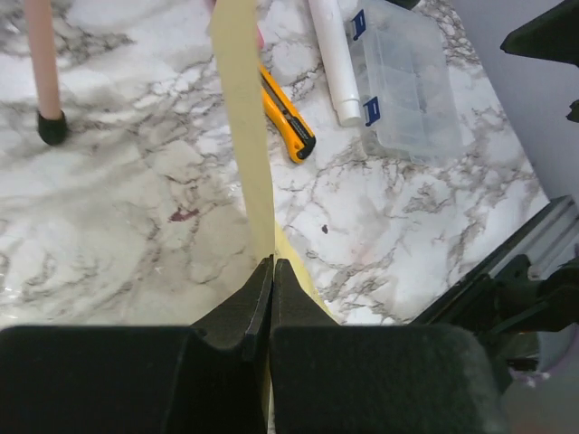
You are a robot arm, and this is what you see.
Comparing the spot at pixel (545, 266) with the spot at pixel (26, 155), the object at greater depth is the spot at pixel (545, 266).
In camera coordinates, the spot at pixel (47, 102) has a depth of 24.4 cm.
Seen from the camera, the spot at pixel (298, 89) lies at a depth of 40.6 cm.
Looking through the camera, the spot at pixel (308, 159) is about 38.9 cm away.
Checking the spot at pixel (523, 226) against the spot at pixel (431, 228), the farther from the camera turns out to be the spot at pixel (523, 226).
